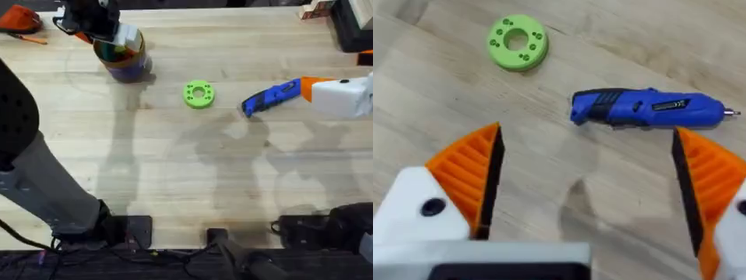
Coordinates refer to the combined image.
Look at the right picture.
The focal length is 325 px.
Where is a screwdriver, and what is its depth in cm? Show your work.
Position in the image: (647, 108)
Edge pixels: (571, 106), (732, 109)
Span in the image = √((732 − 571)² + (109 − 106)²) = 161 px
Real span ≈ 22.1 cm
Distance from the camera = focal length × real span ÷ span in the image = 325 × 22.1 ÷ 161 = 44.6 cm
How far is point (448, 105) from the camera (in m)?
0.48
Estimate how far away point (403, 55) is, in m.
0.51
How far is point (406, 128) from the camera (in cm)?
47.5
